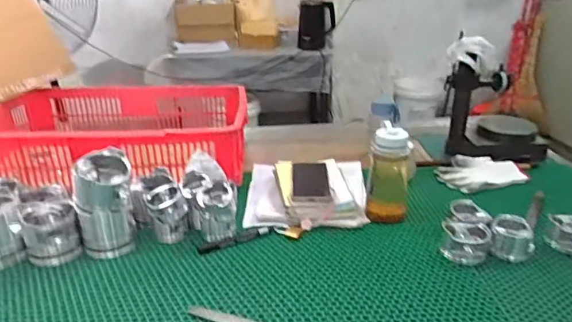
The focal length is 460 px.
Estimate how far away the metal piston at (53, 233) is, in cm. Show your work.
Edge pixels: (42, 201), (56, 266)
True size ≈ 11.4 cm
Size in pixels = √((56 - 42)² + (266 - 201)²) = 66 px
Depth = focal length × true size / size in pixels = 460 × 11.4 / 66 = 79.5 cm
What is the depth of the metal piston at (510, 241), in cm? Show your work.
Edge pixels: (512, 214), (512, 262)
True size ≈ 8.2 cm
Size in pixels = 262 - 214 = 48 px
Depth = focal length × true size / size in pixels = 460 × 8.2 / 48 = 78.6 cm
